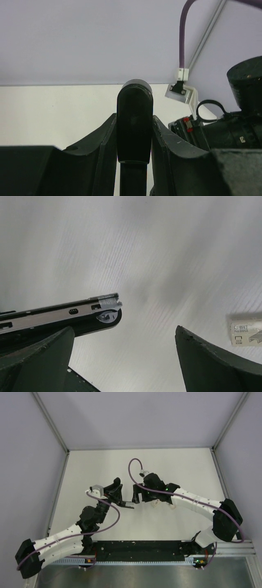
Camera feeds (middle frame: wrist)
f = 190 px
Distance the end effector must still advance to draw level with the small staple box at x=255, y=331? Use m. 0.027 meters.
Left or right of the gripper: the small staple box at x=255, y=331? Looks like right.
